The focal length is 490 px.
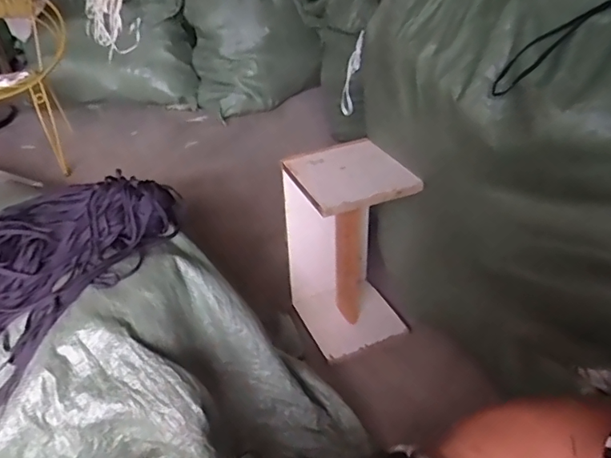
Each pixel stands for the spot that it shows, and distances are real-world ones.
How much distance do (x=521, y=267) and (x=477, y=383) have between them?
292mm

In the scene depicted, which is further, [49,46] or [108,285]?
[49,46]

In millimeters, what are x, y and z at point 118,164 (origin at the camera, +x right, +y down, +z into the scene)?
(-789, -271, 2080)

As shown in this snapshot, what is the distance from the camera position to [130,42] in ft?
7.611

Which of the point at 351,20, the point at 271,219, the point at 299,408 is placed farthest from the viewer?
the point at 271,219

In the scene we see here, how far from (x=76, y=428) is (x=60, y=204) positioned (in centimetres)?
38.5

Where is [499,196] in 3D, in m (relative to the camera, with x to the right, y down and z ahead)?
(0.312, -0.052, 0.796)

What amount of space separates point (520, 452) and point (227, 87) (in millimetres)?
2266

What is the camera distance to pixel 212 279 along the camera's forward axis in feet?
2.927

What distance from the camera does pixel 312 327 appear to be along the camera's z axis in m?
1.234

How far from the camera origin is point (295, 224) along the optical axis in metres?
1.124

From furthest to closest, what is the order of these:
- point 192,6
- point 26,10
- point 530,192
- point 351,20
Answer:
point 192,6 → point 26,10 → point 351,20 → point 530,192

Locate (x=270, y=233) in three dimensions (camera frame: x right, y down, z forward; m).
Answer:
(-0.122, 0.015, 1.706)

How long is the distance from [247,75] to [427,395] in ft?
6.047

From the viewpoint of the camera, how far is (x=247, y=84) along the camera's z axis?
2416mm

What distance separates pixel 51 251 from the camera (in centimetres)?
80.4

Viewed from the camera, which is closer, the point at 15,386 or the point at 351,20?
the point at 15,386

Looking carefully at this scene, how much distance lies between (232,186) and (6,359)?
141.1cm

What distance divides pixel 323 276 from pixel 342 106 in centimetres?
63.0

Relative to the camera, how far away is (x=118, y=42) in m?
2.335

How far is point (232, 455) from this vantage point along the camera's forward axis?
2.938 feet

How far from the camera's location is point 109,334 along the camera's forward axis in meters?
0.728

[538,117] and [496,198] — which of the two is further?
[496,198]
